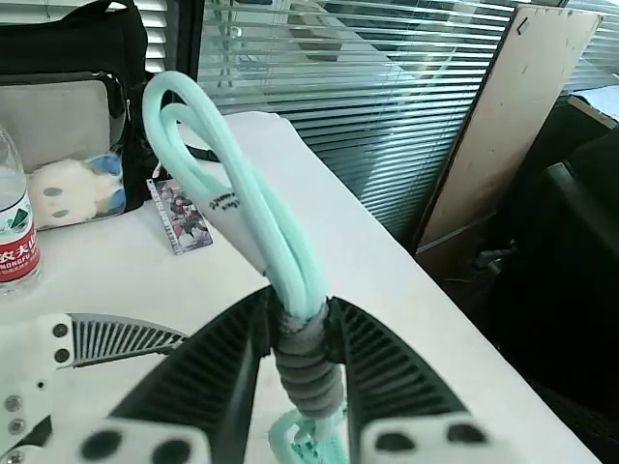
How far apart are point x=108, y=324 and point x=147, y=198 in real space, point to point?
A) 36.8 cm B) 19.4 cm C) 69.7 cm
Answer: A
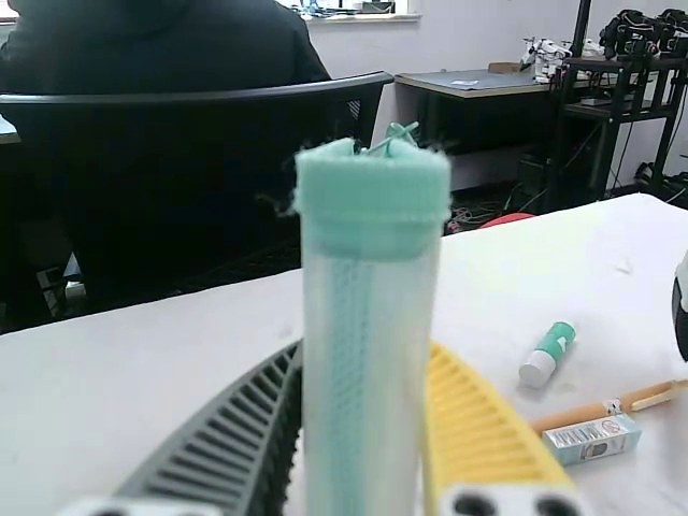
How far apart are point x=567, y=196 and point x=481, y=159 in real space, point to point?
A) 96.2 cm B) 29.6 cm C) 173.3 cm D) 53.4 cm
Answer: D
